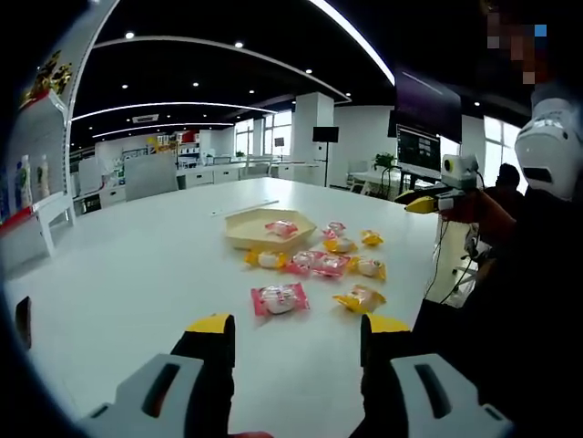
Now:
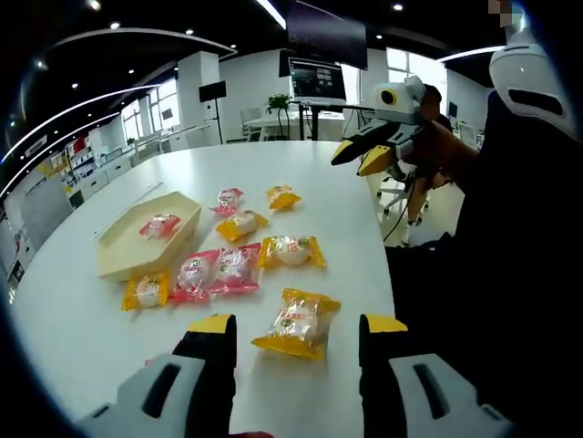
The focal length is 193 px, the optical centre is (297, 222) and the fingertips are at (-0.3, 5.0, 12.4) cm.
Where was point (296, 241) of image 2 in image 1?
[372, 261]
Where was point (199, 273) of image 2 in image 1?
[308, 259]
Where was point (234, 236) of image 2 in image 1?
[335, 249]
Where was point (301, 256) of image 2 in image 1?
[373, 270]
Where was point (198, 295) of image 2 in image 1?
[304, 270]
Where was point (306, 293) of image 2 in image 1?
[369, 288]
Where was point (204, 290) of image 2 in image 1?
[308, 269]
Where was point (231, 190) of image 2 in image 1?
[338, 223]
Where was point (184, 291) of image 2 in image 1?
[294, 266]
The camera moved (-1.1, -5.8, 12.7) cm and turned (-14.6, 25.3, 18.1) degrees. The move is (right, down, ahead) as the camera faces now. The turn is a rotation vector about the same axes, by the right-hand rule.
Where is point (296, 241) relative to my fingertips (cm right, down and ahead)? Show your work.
In image 1: (372, 261)
Lens distortion: small
With the camera's turn undone = (372, 261) rotated by (14.6, -25.3, -18.1) degrees = (284, 200)
Shift in y = 200 - 241 = -41 px
Pixels from centre = 200 - 222 = -22 px
Depth = (focal length * move down - pixels from centre * move ahead) / shift = (193 * (-5.8) - (-22) * 12.7) / (-41) = (-1119.4 - (-279.4)) / (-41) = -840 / (-41) = 20.5 cm
Right of the camera = (x - centre x) * depth / focal length = (296 - 297) * 20.5 / 193 = -0.1 cm
Down from the camera = (y - centre y) * depth / focal length = (241 - 222) * 20.5 / 193 = 2.0 cm
From the fingertips = (right, down, depth) - fingertips = (-0.1, 2.0, 20.5) - (-0.3, 5.0, 12.4) = (0.2, -3.0, 8.1) cm
Between the fingers? no
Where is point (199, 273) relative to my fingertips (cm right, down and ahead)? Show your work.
In image 1: (308, 259)
Lens distortion: too large to triangulate
Depth ≈ 17.5 cm
Right of the camera ≈ -10.1 cm
Down from the camera ≈ 5.2 cm
From the fingertips = (right, down, depth) - fingertips = (-10.1, 5.2, 17.5) - (-0.3, 5.0, 12.4) = (-9.8, 0.2, 5.1) cm
Between the fingers? no
